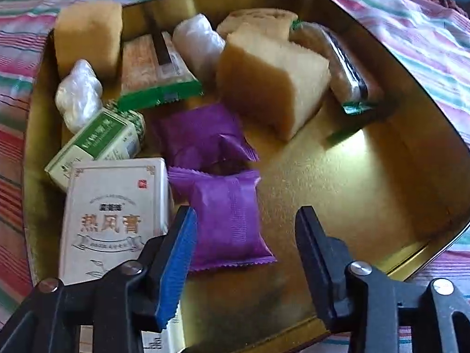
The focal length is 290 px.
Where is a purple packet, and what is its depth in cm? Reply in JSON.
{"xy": [229, 239], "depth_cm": 14.1}
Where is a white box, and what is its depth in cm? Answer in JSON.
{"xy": [117, 205], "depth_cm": 12.3}
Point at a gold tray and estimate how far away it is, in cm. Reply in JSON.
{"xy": [398, 188], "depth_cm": 20.3}
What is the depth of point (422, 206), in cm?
19.5
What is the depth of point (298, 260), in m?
0.168
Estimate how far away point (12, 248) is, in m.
0.142
